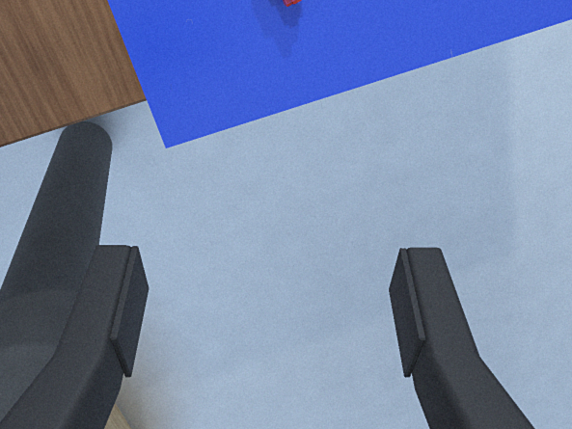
1. What distance separates the spot at (428, 31) from the camera?
(a) 68 centimeters
(b) 32 centimeters
(c) 144 centimeters
b
2. Need depth of the spot at (158, 120) from the camera.
(a) 46 centimeters
(b) 31 centimeters
b
3. Guess how far the spot at (217, 241) is from the lens.
(a) 210 centimeters
(b) 111 centimeters
b
4. Which sits closer to the camera, the spot at (174, 258) or the spot at (49, 70), in this frame?
(a) the spot at (174, 258)
(b) the spot at (49, 70)
b
